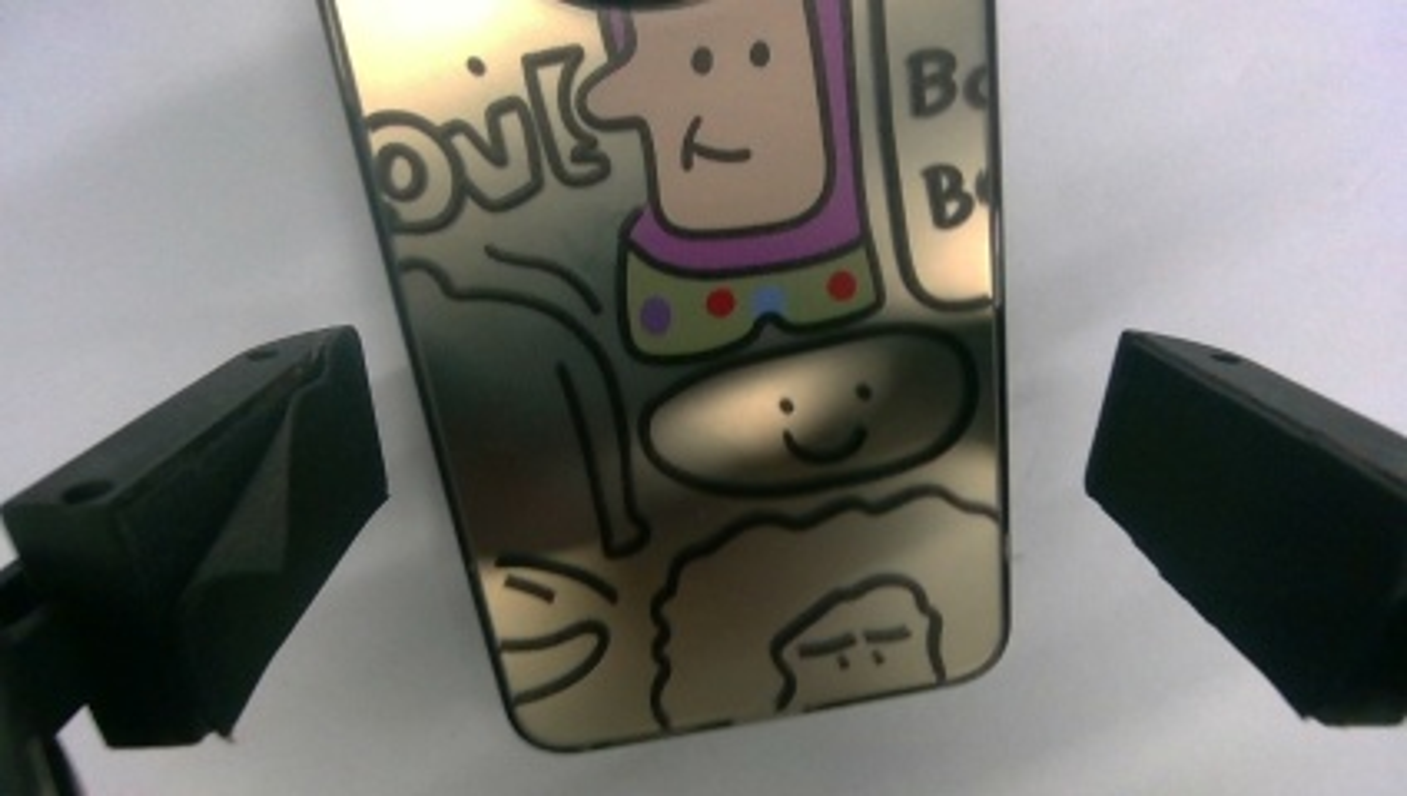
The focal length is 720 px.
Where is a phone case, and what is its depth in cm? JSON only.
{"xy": [681, 180], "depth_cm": 9.0}
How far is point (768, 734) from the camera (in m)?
0.13
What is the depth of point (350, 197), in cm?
9.8
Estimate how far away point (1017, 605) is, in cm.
12.4
